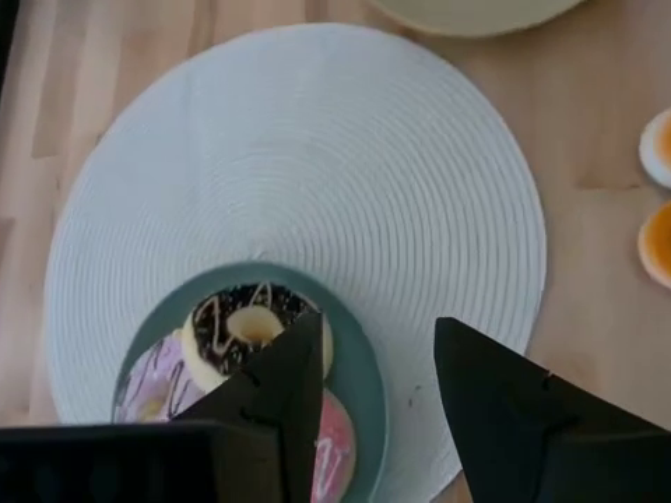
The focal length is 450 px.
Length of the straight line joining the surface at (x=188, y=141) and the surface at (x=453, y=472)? 30.0 cm
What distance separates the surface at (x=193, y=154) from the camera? 35.6 cm
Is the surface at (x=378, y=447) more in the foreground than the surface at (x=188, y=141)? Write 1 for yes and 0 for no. 1
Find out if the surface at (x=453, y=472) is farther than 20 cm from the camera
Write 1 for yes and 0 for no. 1
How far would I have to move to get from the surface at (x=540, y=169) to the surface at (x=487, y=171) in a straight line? 3.1 cm
